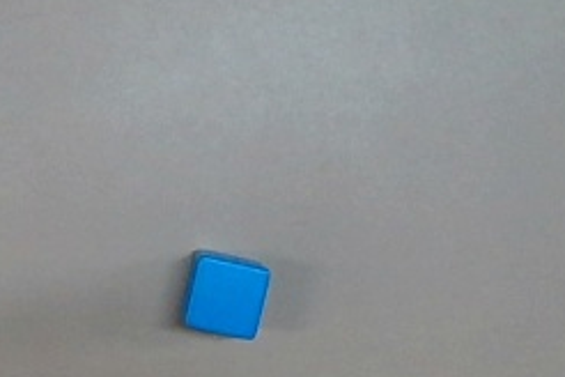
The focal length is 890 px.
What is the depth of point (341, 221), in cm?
64.0
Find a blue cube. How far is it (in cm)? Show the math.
Location: (223, 295)
Endpoints: (218, 336), (234, 257)
Span in pixels = √((234 - 218)² + (336 - 257)²) = 81 px
Physical span ≈ 5.4 cm
Depth = focal length · physical span / span in pixels = 890 · 5.4 / 81 = 59.3 cm
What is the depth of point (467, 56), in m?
0.62
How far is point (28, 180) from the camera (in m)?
0.63
